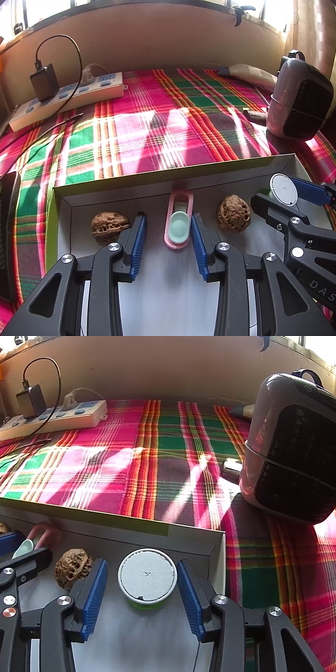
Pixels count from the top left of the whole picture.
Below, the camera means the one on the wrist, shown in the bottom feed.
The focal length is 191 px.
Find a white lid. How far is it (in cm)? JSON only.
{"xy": [147, 576], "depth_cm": 10.3}
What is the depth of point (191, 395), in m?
0.358
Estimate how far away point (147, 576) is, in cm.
10.3
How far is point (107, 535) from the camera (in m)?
0.148
